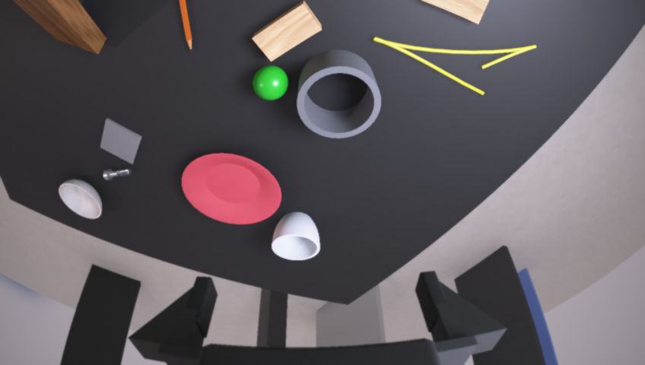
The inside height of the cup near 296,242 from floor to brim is 0.053 m.
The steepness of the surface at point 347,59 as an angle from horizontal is 90 degrees.
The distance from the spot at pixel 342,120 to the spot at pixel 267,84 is 0.104 m.
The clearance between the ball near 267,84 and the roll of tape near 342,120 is 0.012 m.
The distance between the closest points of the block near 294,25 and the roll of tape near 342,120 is 0.028 m.
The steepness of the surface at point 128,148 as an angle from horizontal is 0 degrees.
